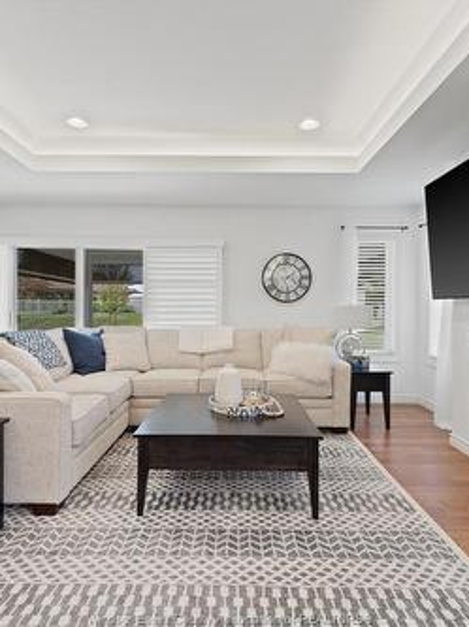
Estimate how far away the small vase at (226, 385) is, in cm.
326.0
